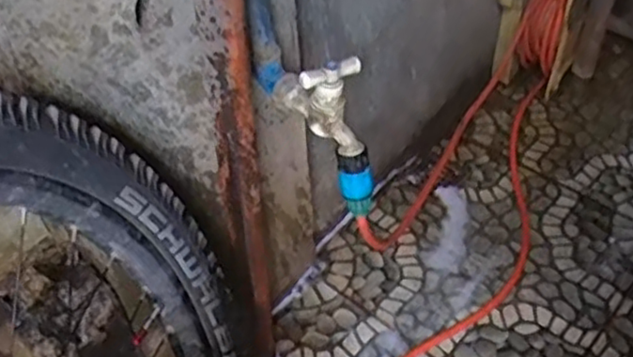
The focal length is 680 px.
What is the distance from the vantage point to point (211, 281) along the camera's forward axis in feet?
2.144

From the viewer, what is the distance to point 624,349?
91.0 centimetres

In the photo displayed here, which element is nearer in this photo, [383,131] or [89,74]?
[89,74]

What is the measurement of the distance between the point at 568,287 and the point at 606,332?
81 millimetres

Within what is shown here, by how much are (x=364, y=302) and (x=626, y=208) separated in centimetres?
46.0

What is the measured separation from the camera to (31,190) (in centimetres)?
46.5

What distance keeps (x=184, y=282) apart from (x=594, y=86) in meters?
0.969

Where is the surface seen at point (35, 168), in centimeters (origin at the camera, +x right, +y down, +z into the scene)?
(-19.1, -0.7, 45.9)

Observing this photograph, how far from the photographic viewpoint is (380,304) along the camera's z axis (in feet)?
3.219

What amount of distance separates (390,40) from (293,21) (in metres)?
0.295

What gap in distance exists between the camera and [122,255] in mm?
569

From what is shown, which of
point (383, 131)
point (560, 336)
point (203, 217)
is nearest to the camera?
point (203, 217)

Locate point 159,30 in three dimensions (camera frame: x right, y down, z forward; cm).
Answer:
(-13.5, -12.7, 58.1)

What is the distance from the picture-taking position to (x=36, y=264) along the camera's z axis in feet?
2.235

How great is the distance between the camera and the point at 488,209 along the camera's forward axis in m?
1.095

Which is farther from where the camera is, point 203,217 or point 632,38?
point 632,38

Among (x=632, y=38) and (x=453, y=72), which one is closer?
(x=453, y=72)

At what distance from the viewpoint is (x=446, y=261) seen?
1037 mm

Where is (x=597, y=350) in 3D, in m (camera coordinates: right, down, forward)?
(0.379, 0.232, 0.912)

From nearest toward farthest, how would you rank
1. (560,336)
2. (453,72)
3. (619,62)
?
1. (560,336)
2. (453,72)
3. (619,62)

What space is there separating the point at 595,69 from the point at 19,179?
1.130 metres

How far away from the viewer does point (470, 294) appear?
984 millimetres

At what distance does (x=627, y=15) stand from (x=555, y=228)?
55.5 centimetres
